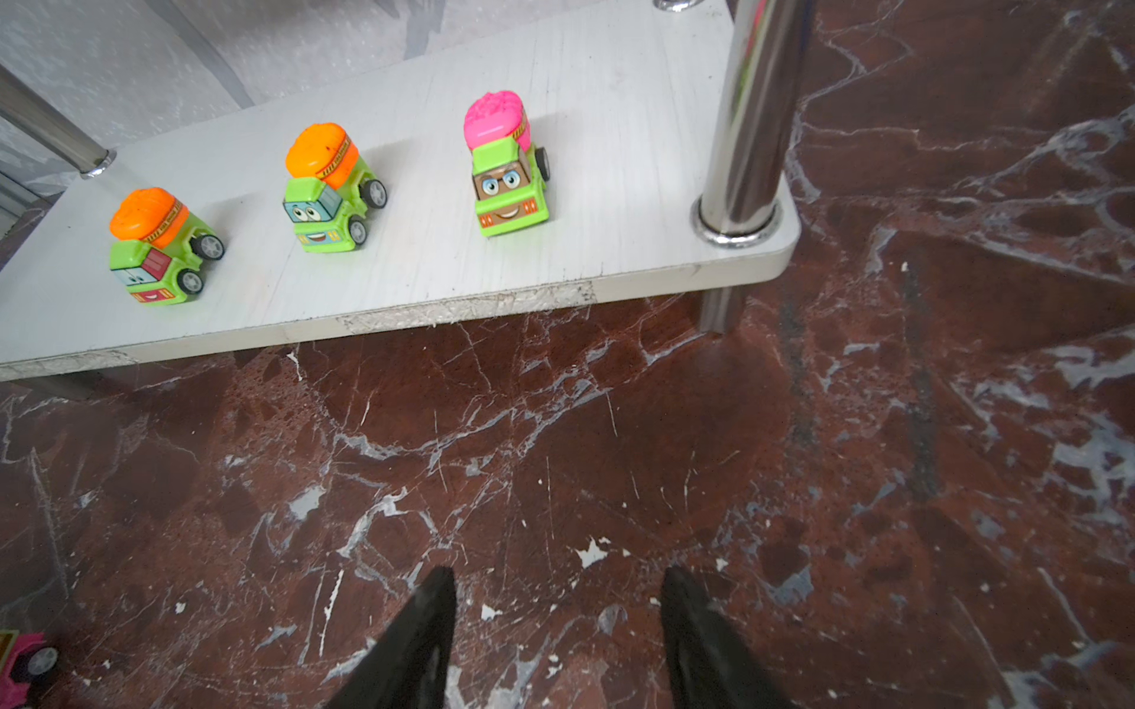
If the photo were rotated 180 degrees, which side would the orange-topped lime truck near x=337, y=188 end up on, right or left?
Right.
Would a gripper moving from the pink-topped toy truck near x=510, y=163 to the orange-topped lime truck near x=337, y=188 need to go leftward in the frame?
Yes.
